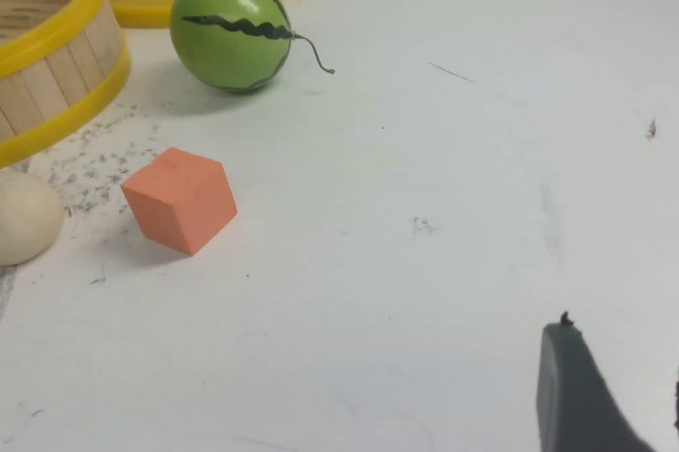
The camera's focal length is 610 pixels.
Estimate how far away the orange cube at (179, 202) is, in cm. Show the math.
Actual size: about 5.3 cm
Endpoints: (142, 230), (224, 170)
Size in the image = sqrt((224 - 142)^2 + (230 - 170)^2) = 102 px
Depth = focal length * actual size / size in the image = 610 * 5.3 / 102 = 31.7 cm
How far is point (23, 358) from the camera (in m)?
0.273
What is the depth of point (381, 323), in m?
0.271
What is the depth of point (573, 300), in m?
0.272
